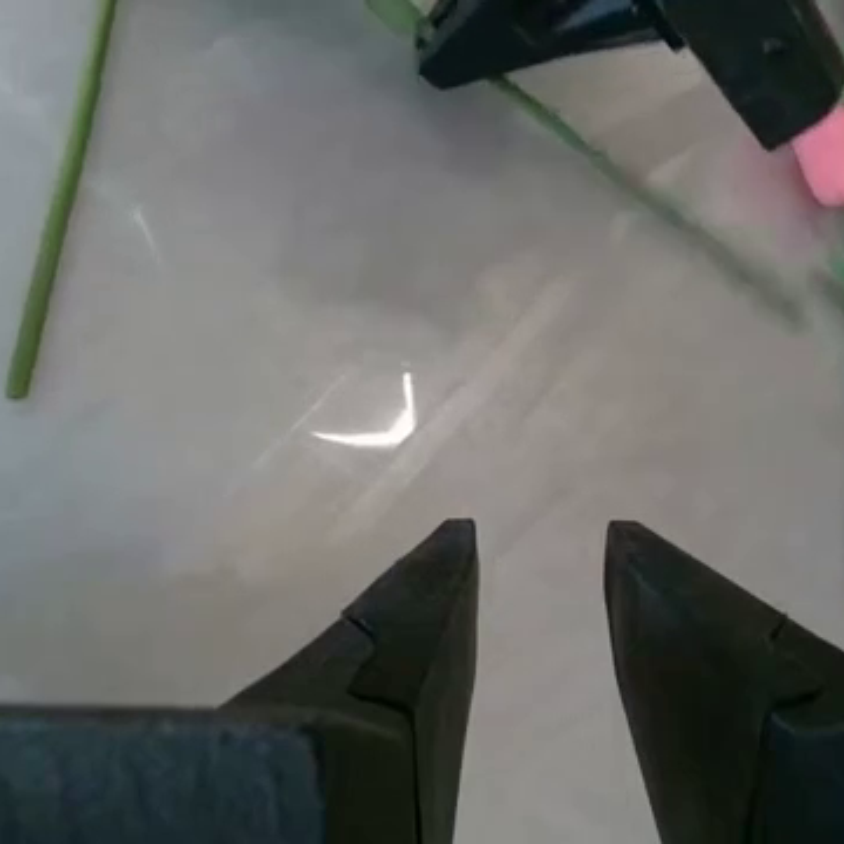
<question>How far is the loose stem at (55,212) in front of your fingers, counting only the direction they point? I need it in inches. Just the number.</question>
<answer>3.7</answer>
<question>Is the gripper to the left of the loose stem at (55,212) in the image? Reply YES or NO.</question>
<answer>NO.</answer>
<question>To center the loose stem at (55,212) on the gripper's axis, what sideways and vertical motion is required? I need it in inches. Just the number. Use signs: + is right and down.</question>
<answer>[-4.5, -1.7]</answer>
